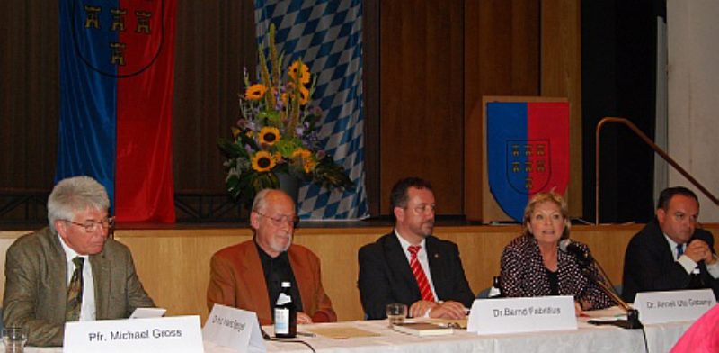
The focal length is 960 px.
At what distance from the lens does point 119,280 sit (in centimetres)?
365

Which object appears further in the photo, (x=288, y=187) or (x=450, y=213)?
(x=450, y=213)

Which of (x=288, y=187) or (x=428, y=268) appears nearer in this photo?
(x=428, y=268)

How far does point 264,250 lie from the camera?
167 inches

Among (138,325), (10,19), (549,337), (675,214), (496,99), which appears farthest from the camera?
(10,19)

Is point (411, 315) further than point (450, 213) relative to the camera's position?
No

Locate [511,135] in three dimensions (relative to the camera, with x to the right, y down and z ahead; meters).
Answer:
(1.11, -0.30, 6.98)

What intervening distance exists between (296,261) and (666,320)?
158 cm

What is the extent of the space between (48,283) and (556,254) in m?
2.32

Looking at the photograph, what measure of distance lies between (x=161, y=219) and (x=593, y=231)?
309cm

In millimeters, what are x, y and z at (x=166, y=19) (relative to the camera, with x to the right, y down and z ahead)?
(-1452, -1182, 7207)

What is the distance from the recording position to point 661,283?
15.5ft

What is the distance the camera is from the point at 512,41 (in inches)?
384

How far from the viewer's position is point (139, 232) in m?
5.08

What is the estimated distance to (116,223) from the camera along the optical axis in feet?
20.6

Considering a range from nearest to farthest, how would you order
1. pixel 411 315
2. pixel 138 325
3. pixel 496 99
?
pixel 138 325 → pixel 411 315 → pixel 496 99

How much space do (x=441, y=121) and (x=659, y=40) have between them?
2.33 meters

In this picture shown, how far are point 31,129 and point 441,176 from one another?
4.13m

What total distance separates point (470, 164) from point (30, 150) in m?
4.24

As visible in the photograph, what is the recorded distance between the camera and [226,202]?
9711 mm

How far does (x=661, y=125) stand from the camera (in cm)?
915

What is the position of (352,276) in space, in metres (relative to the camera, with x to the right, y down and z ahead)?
(-0.04, 0.57, 5.53)

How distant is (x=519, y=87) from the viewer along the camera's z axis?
970cm
